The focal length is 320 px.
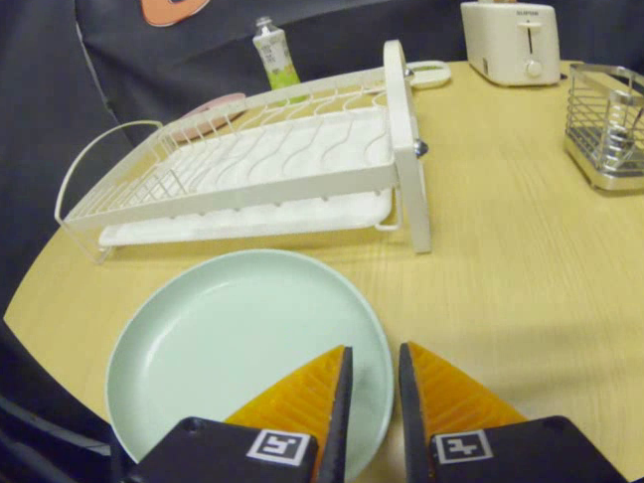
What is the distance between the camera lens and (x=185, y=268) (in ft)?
0.940

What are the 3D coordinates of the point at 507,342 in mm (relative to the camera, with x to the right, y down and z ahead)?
(100, 68, 149)

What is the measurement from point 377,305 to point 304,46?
0.769 metres

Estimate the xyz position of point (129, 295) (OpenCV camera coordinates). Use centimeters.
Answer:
(-20.4, 6.6, 28.5)

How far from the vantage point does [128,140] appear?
894 millimetres

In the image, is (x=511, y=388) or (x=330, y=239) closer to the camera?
(x=511, y=388)

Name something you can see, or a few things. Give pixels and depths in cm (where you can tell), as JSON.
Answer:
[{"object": "small bottle", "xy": [273, 54], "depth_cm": 48.1}, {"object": "white toaster", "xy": [511, 42], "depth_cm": 32.2}, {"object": "white dish rack", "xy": [272, 157], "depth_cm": 37.1}, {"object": "pale green plate", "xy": [233, 345], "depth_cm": 20.2}, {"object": "wire basket", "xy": [618, 126]}]

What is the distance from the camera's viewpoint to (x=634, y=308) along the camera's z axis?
132 mm

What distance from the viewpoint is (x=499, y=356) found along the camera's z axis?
14.4 cm

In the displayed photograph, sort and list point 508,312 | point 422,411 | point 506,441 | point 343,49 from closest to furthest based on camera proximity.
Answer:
point 506,441 → point 422,411 → point 508,312 → point 343,49

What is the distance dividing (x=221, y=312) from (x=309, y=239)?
9.5cm

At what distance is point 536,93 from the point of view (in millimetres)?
373

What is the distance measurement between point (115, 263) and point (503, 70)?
635mm

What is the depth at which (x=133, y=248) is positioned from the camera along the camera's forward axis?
34.6 centimetres

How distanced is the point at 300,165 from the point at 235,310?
19.5 centimetres

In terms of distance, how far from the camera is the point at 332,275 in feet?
0.623

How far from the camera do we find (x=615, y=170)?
7.20 inches

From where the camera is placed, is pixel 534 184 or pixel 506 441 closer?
pixel 506 441
